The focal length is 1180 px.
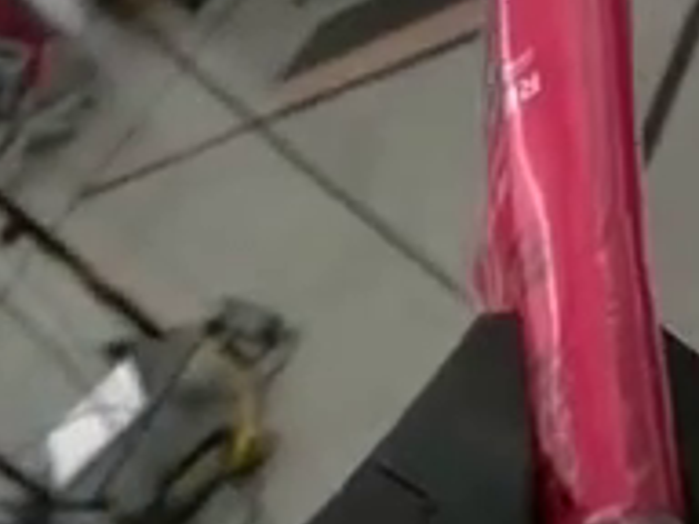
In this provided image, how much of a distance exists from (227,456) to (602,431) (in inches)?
115.46

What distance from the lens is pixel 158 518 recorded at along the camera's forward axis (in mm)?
2944

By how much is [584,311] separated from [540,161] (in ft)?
0.043

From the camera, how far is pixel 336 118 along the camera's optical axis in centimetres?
404.0

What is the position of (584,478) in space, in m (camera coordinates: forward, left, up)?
(0.076, -0.015, -0.014)

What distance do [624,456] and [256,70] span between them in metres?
5.094

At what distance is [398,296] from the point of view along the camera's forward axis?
290.3 centimetres

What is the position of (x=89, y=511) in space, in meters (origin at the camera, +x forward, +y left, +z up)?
(3.002, 0.623, -0.601)

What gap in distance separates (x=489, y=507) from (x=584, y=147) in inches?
1.21

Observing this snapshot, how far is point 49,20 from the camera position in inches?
203.67

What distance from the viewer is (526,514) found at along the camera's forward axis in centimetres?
6.9

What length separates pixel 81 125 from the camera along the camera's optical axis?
535.3cm

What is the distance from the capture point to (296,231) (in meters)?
3.660

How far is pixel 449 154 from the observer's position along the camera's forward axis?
10.655 ft

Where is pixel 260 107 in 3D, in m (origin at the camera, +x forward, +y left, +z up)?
(4.694, 0.340, 0.617)

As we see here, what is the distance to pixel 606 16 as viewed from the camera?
0.093 meters
